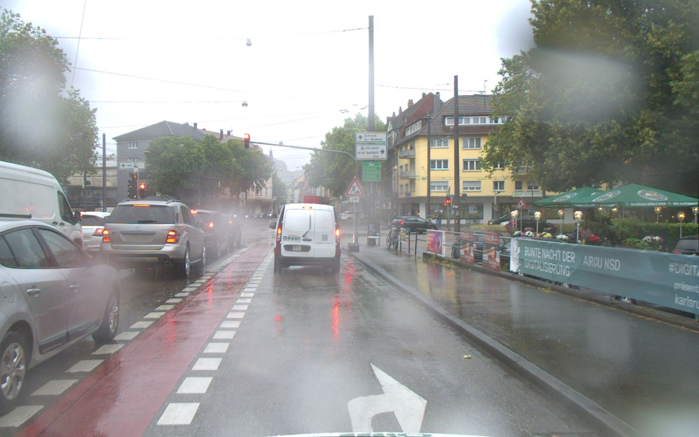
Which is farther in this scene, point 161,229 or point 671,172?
point 671,172

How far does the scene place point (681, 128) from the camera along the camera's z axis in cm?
3144

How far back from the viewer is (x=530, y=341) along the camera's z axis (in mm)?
6770

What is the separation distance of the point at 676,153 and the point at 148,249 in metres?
28.5

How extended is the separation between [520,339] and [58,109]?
63.0 m

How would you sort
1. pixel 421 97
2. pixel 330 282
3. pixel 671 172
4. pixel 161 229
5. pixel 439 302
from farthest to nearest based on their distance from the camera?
pixel 671 172
pixel 421 97
pixel 330 282
pixel 161 229
pixel 439 302

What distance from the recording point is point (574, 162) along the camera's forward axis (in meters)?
32.4

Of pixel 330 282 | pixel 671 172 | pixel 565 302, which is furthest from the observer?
pixel 671 172

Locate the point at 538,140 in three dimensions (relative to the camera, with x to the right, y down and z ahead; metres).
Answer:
(11.84, -4.59, 37.87)

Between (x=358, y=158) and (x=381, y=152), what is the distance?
130cm

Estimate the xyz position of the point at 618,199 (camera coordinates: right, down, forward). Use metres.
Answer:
(11.30, -0.66, 25.21)

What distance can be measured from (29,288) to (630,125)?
32.9 m

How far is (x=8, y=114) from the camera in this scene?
62293mm

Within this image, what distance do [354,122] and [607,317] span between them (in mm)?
23944

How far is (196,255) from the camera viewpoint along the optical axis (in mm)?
13372

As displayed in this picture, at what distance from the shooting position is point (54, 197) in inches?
551

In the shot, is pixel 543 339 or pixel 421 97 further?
pixel 421 97

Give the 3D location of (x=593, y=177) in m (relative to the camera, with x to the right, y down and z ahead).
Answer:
(14.13, -2.12, 34.76)

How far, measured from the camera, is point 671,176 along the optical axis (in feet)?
132

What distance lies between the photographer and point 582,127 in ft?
107

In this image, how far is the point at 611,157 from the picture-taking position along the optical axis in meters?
33.7

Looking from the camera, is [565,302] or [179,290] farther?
[179,290]

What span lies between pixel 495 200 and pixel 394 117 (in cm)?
4805
